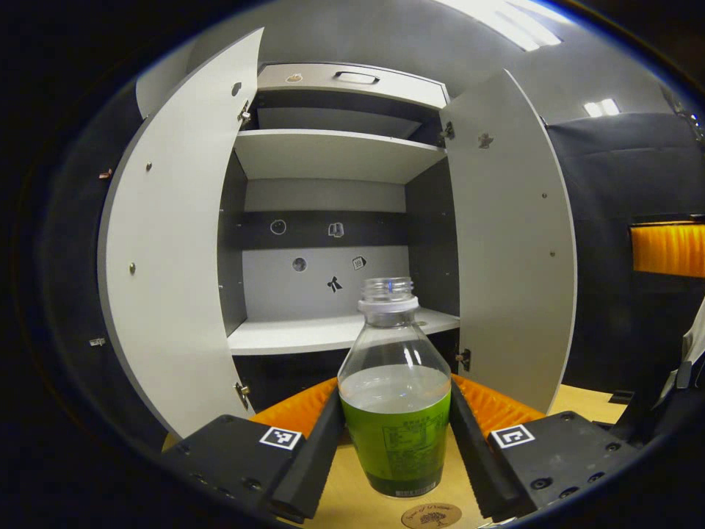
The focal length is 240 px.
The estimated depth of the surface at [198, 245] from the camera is 0.27 m.
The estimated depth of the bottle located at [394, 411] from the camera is 0.09 m.
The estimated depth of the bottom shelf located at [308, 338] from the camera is 0.43 m.
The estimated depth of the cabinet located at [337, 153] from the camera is 0.51 m.
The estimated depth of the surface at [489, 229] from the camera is 0.37 m.
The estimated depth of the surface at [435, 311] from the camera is 0.58 m.
